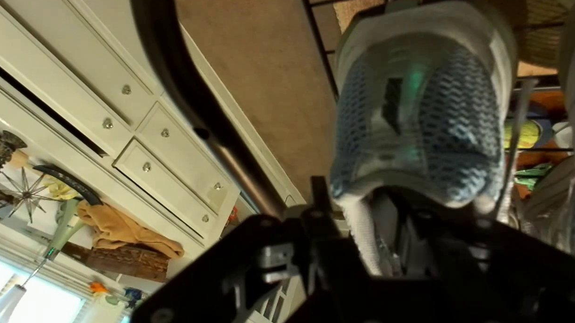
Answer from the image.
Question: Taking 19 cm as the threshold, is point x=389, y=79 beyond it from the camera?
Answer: no

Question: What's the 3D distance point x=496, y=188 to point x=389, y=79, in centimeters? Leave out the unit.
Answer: 6.0

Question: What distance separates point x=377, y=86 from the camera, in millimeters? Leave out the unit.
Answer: 146

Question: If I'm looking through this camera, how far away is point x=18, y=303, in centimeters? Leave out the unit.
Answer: 136.2

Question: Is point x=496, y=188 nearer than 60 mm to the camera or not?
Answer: no

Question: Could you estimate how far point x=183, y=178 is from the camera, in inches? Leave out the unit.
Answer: 65.2

